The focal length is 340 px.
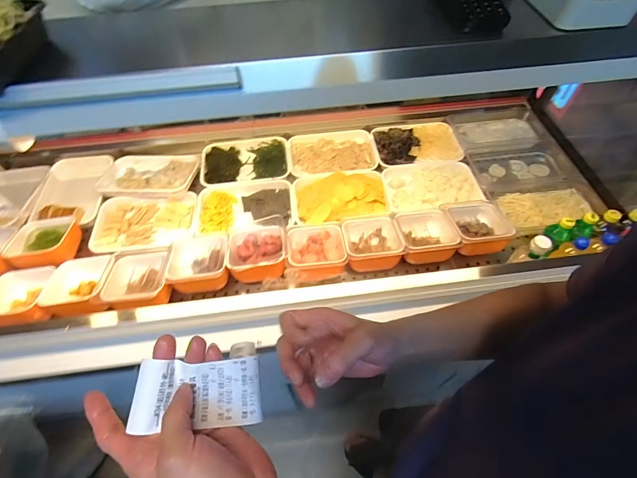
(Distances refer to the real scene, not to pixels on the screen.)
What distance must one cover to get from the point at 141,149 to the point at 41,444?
935mm

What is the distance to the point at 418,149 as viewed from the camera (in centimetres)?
119.9

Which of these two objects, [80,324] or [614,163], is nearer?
[80,324]

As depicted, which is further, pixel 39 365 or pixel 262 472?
pixel 39 365

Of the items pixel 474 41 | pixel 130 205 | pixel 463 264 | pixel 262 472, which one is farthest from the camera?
pixel 130 205

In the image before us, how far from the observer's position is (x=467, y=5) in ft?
2.060

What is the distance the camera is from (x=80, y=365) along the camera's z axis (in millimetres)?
647

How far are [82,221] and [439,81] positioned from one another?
3.487 feet

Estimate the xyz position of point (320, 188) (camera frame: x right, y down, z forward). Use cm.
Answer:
(0.5, -15.9, 108.0)

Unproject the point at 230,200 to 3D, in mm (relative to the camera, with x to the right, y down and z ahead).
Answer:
(-286, -124, 1104)

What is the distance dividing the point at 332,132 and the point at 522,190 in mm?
653

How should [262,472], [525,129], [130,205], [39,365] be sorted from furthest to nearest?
[525,129] > [130,205] > [39,365] > [262,472]

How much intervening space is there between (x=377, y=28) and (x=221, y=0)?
324mm

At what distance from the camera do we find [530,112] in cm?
123.0

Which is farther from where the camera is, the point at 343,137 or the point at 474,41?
the point at 343,137

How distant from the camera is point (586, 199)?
1.036 meters

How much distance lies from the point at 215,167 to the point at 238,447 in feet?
3.271

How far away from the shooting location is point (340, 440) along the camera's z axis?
147.0cm

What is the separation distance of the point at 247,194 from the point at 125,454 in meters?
0.914

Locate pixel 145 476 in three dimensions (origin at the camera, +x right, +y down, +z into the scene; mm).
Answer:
(-120, 165, 237)

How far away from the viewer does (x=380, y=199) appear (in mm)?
1070

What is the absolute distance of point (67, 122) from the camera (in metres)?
0.498

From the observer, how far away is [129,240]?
1.018m
